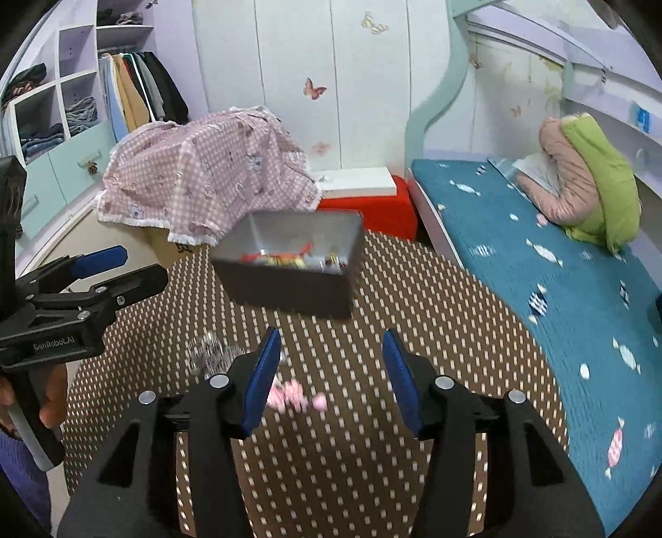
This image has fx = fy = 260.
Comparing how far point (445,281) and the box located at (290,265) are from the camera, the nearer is the box located at (290,265).
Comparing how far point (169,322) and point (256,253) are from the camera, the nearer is point (169,322).
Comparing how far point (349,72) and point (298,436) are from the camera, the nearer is point (298,436).
